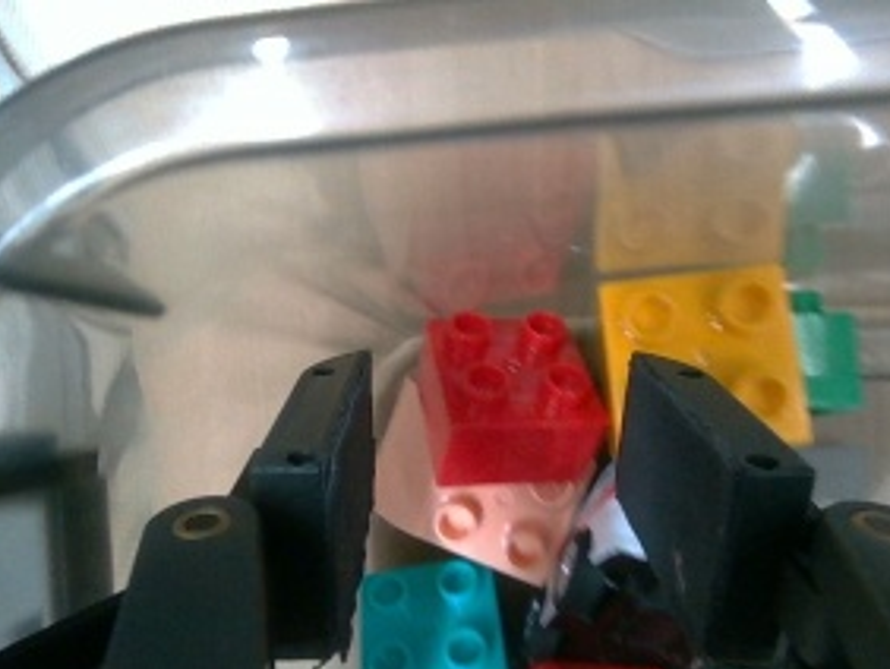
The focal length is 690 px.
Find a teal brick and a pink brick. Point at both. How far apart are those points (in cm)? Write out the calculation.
Teal brick: pixel (433, 623), depth ~ 14.8 cm
Pink brick: pixel (481, 512), depth ~ 15.2 cm
Difference in the image plane ~ 2.5 cm
Depth difference = 15.2 - 14.8 = 0.4 cm
Distance = sqrt(difference in the image plane**2 + depth difference**2) = sqrt(2.5**2 + 0.4**2) = 2.5 cm
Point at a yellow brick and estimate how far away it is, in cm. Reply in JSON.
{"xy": [711, 342], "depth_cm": 11.8}
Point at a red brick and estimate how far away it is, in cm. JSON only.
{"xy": [512, 396], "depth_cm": 13.2}
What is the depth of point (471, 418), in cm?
12.9
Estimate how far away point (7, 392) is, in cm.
6.1
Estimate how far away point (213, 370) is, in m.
0.182
